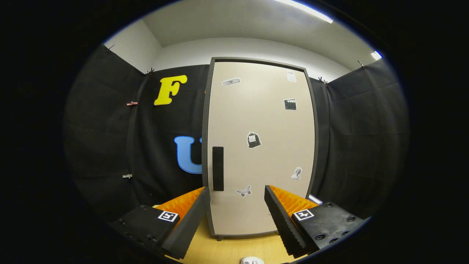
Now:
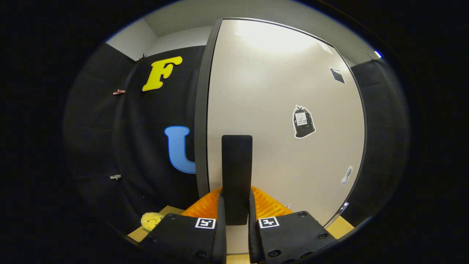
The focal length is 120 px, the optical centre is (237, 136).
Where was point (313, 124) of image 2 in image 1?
[260, 141]
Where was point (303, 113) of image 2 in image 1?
[253, 135]
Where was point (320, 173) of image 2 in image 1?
[268, 169]
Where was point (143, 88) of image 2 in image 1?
[155, 103]
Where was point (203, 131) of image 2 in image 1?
[204, 145]
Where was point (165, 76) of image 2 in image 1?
[173, 93]
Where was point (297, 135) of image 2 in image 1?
[249, 146]
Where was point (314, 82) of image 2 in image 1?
[266, 115]
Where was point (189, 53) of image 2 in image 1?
[193, 72]
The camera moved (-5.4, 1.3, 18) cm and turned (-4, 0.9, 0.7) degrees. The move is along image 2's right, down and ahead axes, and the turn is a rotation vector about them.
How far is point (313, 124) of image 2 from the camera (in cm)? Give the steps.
Match in image 1: (260, 141)
Lens distortion: too large to triangulate
Estimated depth ≈ 15.7 cm
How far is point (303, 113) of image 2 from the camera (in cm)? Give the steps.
Match in image 1: (253, 135)
Lens distortion: too large to triangulate
Estimated depth ≈ 15.5 cm
